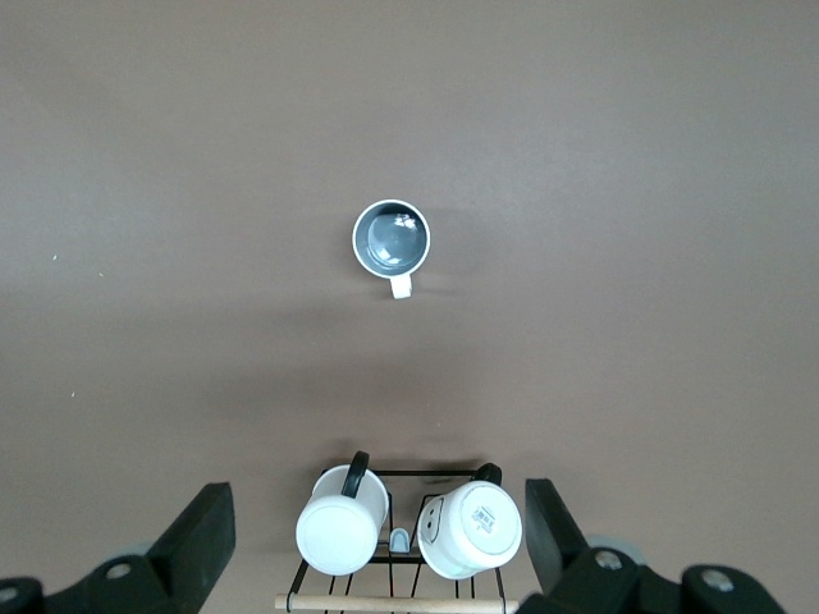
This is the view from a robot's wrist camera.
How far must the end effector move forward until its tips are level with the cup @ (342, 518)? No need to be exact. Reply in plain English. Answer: The approach-axis offset between the TCP and the cup @ (342, 518) is 0.33 metres.
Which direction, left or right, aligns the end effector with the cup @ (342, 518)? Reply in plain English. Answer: With respect to the fingers, the cup @ (342, 518) is located on the left.
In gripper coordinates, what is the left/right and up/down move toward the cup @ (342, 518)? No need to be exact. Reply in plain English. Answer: Aligning the claw with the cup @ (342, 518) in the gripper's frame takes 0.06 metres left and 0.20 metres down.
